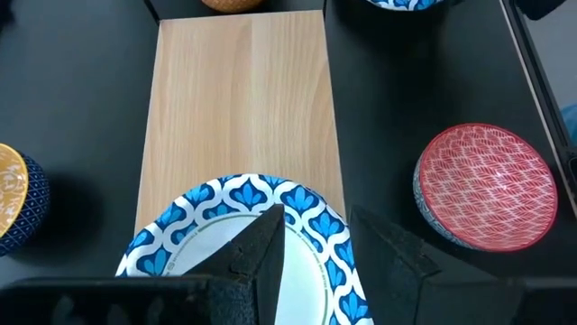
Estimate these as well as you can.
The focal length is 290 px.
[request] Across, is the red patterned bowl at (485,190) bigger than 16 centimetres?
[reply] No
